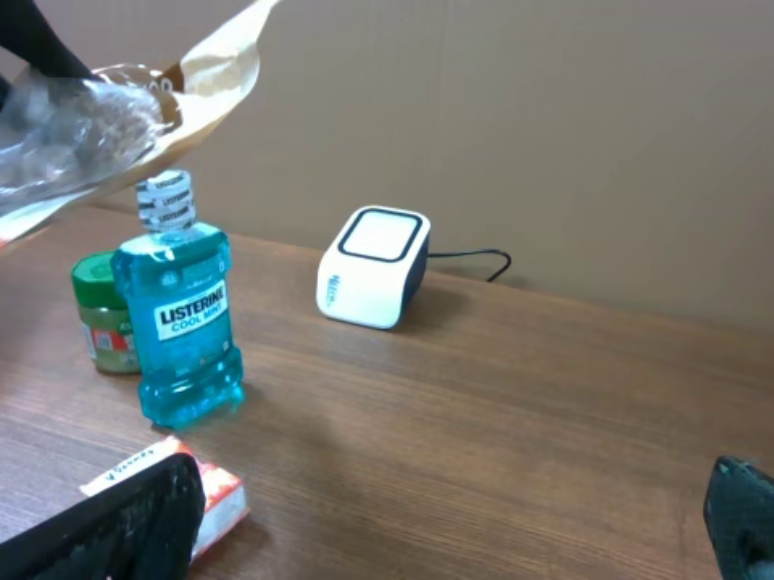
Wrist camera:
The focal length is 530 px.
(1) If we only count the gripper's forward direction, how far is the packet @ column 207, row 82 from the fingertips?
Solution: 15.3 centimeters
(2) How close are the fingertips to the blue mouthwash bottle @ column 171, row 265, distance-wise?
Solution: 29.4 centimeters
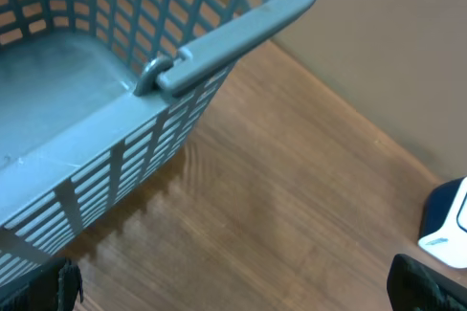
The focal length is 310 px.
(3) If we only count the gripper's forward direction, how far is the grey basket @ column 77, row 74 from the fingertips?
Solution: 33.5 centimeters
